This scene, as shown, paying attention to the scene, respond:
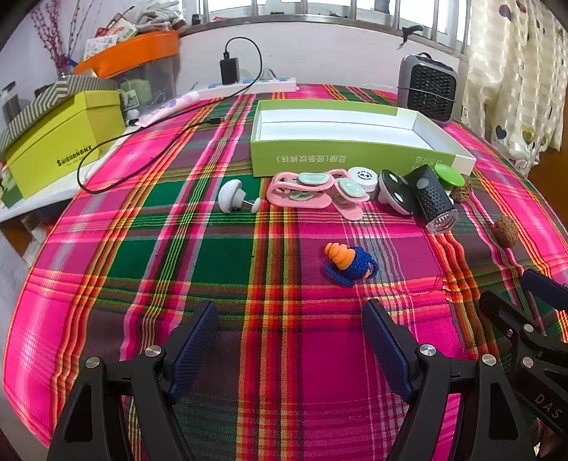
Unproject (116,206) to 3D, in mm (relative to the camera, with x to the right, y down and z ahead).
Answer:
(-172, -27, 192)

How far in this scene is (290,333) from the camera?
0.110 m

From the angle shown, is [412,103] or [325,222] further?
[412,103]

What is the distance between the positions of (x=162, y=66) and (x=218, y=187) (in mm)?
534

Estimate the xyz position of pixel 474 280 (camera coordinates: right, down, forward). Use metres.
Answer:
(0.138, 0.034, 0.123)

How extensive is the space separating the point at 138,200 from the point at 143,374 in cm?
18.8

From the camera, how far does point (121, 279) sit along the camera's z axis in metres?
0.133

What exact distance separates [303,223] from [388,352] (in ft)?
0.352

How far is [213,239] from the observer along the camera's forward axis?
15.7 cm

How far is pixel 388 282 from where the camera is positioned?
0.128 metres

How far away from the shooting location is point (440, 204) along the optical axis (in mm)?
145

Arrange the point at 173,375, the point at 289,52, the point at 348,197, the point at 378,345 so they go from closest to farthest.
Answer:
the point at 173,375 < the point at 378,345 < the point at 348,197 < the point at 289,52

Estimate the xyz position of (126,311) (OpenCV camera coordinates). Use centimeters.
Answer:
(-10.1, 5.0, 11.6)

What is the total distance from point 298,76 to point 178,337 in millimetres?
703

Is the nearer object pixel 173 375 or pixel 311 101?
pixel 173 375

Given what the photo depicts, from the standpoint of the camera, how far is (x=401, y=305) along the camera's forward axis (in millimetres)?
117

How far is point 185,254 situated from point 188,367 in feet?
0.296

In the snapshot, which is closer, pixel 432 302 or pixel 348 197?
pixel 432 302

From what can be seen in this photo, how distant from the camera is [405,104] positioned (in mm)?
328

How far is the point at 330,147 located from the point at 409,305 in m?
0.135

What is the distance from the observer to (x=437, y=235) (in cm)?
15.4

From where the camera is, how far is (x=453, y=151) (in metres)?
0.219

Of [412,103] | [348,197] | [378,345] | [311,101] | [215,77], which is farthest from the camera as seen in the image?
[215,77]
